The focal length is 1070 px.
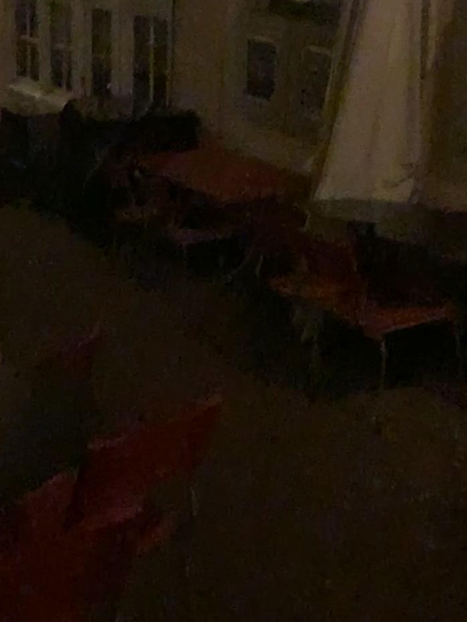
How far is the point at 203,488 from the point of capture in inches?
151

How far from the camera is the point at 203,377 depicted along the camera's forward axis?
477 cm

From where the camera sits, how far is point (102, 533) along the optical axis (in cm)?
197

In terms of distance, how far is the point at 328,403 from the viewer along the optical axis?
14.9 ft

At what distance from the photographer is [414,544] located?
343cm

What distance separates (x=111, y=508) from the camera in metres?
2.00

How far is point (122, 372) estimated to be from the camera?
15.7ft
